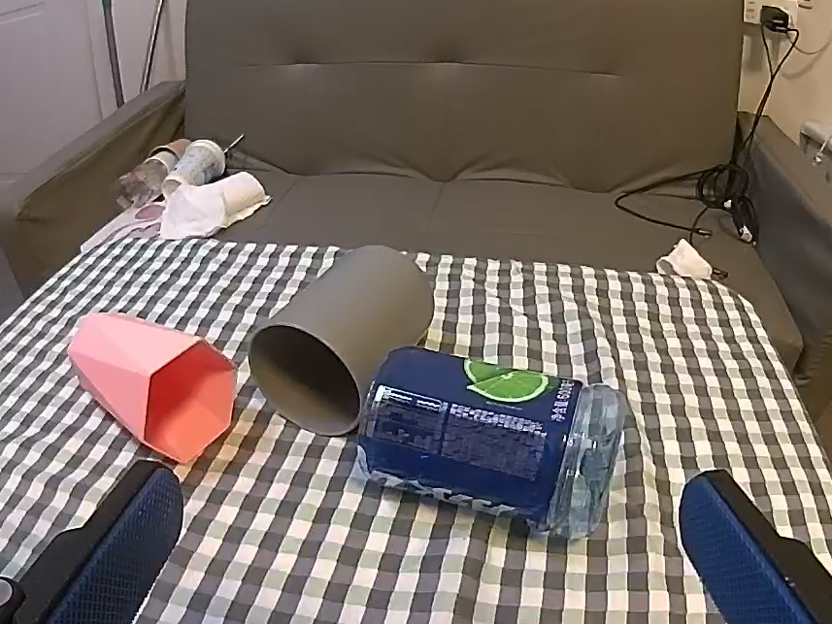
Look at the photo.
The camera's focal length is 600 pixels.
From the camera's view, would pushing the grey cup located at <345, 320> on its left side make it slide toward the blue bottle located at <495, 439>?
Yes.
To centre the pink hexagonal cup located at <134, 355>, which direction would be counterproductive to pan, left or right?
Right.
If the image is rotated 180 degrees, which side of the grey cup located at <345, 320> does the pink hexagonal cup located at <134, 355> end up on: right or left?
Right.
